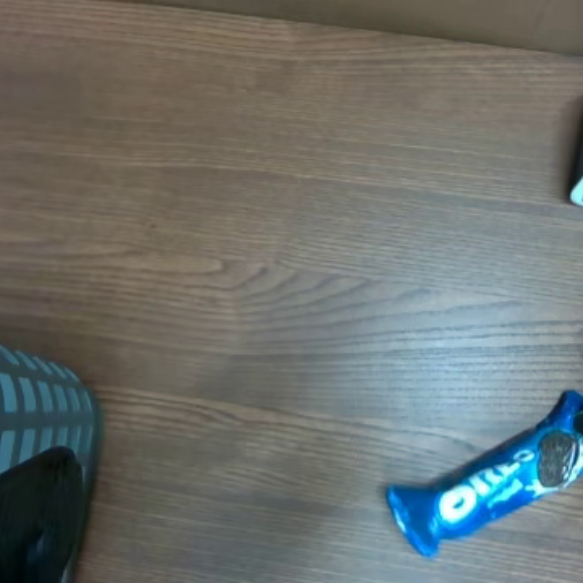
Tell me how much farther the gripper must advance to line up with the blue packet.
approximately 24.4 cm
side-to-side offset of the blue packet from fingertips
14.5 cm right
